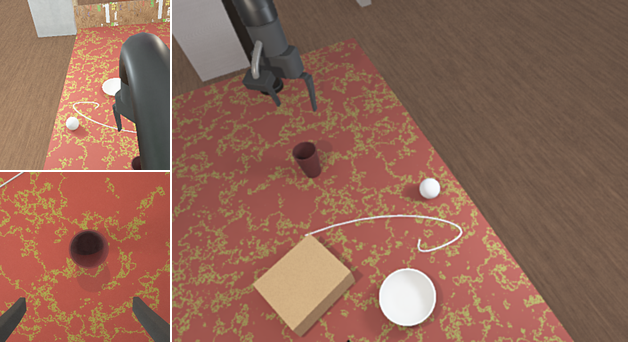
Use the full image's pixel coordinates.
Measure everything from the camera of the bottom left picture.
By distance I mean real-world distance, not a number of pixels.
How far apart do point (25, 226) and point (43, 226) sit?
0.141ft

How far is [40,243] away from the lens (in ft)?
1.27

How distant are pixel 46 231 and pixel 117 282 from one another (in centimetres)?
21.4

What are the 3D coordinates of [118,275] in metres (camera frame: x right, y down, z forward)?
(0.083, 0.046, 0.407)

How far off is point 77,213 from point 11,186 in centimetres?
16.1

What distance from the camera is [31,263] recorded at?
398mm

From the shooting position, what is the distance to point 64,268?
0.40 meters

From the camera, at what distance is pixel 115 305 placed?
0.42 m

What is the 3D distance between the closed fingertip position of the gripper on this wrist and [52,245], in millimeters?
260

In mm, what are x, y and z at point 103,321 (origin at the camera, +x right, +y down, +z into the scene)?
(49, 172, 434)

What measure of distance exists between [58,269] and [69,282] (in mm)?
41

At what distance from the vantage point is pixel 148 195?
367mm

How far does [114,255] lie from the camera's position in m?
0.40

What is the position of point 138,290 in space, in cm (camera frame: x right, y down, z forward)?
(13.4, 8.5, 41.6)

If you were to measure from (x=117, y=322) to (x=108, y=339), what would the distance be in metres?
0.06

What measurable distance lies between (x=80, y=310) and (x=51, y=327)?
95 millimetres

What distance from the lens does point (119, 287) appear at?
41.4 cm

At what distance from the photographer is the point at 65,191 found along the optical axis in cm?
36.2

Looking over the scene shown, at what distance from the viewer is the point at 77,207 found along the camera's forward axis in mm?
370
